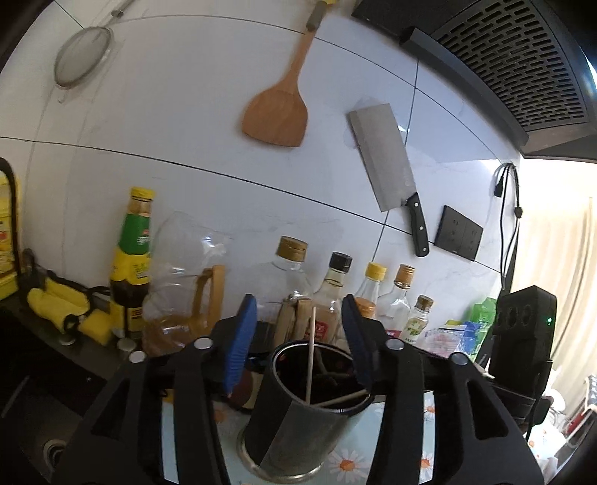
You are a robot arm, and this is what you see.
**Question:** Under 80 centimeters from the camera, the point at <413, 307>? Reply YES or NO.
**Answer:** YES

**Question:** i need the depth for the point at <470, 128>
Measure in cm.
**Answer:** About 39.0 centimeters from the camera.

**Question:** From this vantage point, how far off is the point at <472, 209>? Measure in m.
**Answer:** I'd say 0.433 meters.

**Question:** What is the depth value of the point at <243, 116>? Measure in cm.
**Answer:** 30.6 centimeters from the camera.

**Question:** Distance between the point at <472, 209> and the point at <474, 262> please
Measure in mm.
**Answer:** Approximately 143 millimeters.

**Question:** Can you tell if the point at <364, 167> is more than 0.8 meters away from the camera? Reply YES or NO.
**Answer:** NO

